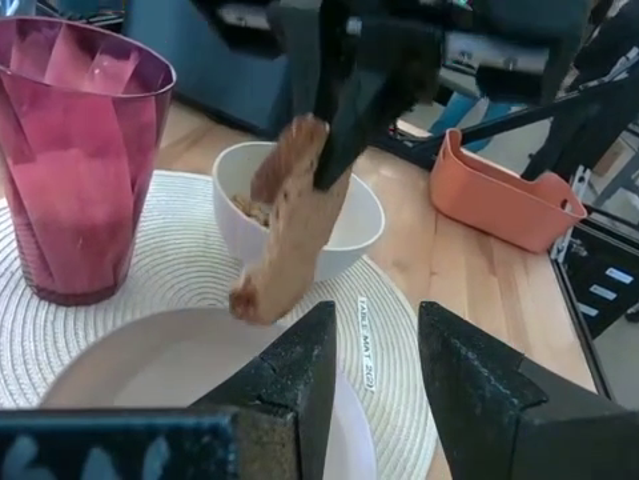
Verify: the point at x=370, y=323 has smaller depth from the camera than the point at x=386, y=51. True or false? False.
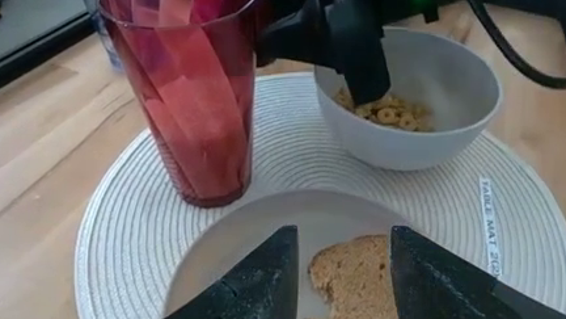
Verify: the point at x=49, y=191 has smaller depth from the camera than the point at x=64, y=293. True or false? False.
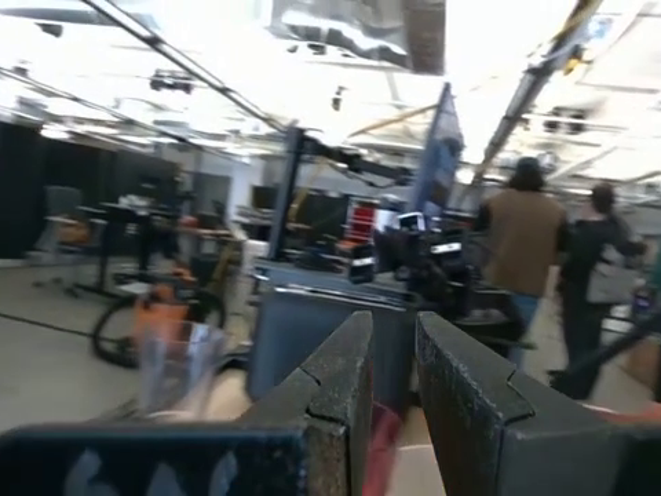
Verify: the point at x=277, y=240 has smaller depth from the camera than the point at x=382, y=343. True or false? False.
